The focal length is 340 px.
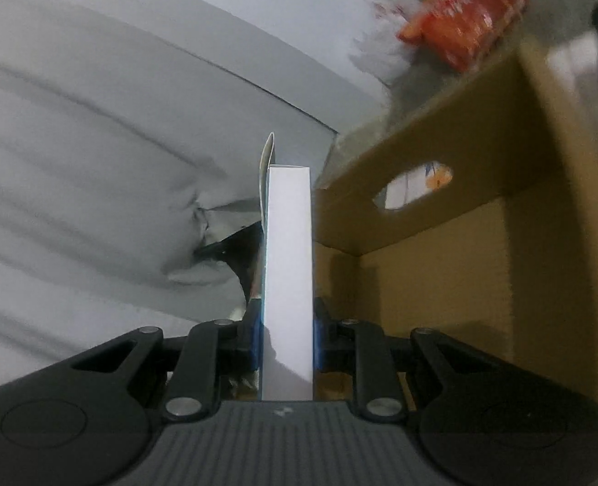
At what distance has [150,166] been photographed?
1.188m

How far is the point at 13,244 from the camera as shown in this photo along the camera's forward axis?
0.900 m

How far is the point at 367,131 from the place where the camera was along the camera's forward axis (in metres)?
1.393

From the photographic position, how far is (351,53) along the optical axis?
1235 mm

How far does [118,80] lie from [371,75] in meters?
1.051

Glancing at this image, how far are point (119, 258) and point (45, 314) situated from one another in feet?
1.153

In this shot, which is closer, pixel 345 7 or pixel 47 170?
pixel 47 170

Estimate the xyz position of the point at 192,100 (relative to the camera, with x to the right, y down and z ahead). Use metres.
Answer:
(-0.422, -0.563, 1.228)

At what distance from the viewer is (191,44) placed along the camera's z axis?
3.832 ft

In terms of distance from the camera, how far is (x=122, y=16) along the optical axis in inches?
40.32

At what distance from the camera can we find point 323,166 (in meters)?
1.540

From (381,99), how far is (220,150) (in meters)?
0.711

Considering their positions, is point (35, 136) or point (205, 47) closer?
point (35, 136)

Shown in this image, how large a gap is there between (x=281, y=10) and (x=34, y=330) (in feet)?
4.943

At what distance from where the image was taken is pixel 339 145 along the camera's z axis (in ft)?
5.027

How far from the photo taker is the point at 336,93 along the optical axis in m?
1.328

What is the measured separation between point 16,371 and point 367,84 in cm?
176.3

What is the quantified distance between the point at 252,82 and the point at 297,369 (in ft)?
4.749

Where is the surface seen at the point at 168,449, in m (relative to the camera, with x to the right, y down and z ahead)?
(-0.021, 0.034, 0.045)

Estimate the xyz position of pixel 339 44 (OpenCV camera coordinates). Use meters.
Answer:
(0.179, -0.833, 1.259)
